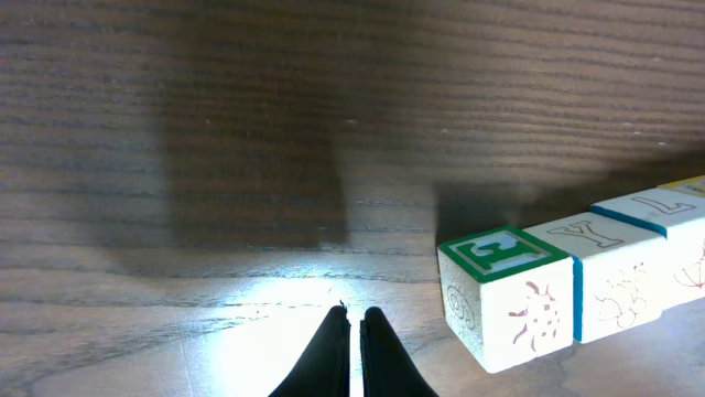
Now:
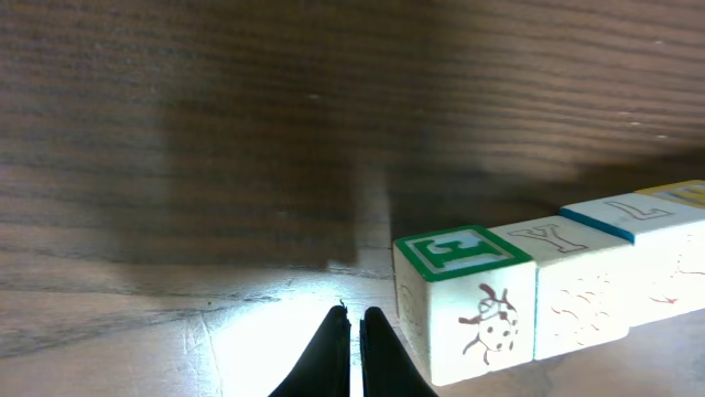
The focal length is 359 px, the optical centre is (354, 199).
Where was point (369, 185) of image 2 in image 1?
[400, 199]
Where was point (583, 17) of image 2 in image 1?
[588, 39]
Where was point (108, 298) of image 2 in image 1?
[167, 310]
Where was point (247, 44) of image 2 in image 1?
[291, 77]
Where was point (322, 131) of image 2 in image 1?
[358, 152]
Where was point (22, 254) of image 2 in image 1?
[93, 273]
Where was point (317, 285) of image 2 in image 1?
[350, 291]
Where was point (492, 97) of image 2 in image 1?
[509, 115]
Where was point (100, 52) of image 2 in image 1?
[162, 90]
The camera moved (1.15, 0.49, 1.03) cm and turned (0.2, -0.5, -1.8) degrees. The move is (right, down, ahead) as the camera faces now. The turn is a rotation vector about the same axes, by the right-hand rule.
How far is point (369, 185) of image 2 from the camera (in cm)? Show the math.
In image 1: (400, 199)
Lens distortion: small
Corrected for the turn = (400, 199) rotated by (-0.2, 0.5, 1.8) degrees = (403, 202)
Disparity in x = 403 − 369 = 34 px
Pixels from centre = 403 − 354 = 49 px
Depth = (focal length × move right − pixels from centre × move ahead) ÷ disparity = (359 × 1.15 − 49 × 1.03) ÷ 34 = (412.85 − 50.47) ÷ 34 = 362.38 ÷ 34 = 10.7 cm
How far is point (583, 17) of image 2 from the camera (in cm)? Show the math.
In image 1: (588, 39)
Lens distortion: small
Corrected for the turn = (588, 39) rotated by (-0.2, 0.5, 1.8) degrees = (597, 47)
Disparity in y = 47 − 17 = 30 px
Pixels from centre = 47 − 199 = -152 px
Depth = (focal length × move down − pixels from centre × move ahead) ÷ disparity = (359 × 0.49 − (-152) × 1.03) ÷ 30 = (175.91 − (-156.56)) ÷ 30 = 332.47 ÷ 30 = 11.1 cm
